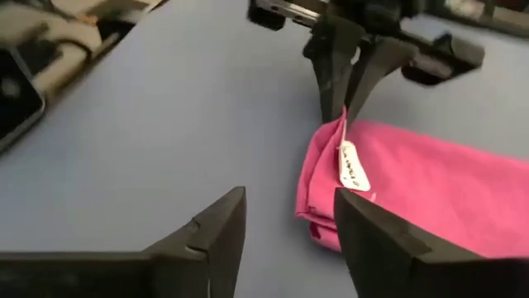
How big is the sideways gap from the hand to the towel near [414, 186], and which way?
right 9.4 centimetres
How far ahead, along the approach direction, is the towel near [414, 186] from the gripper fingers?
7.0 centimetres
